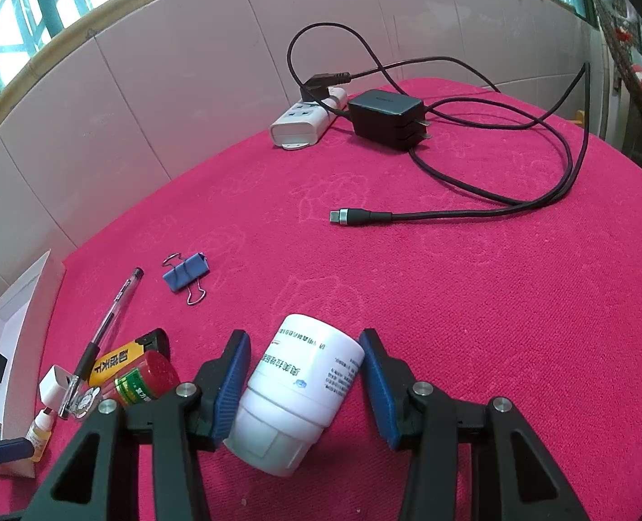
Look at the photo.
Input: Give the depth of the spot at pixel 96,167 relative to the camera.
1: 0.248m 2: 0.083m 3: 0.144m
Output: 1
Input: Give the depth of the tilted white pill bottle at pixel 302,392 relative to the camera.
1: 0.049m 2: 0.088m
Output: 2
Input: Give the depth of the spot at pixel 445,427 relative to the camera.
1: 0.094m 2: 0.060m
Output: 2
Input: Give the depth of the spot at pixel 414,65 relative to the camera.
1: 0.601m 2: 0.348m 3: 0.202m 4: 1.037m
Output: 2
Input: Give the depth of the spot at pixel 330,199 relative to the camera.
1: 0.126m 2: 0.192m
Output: 2
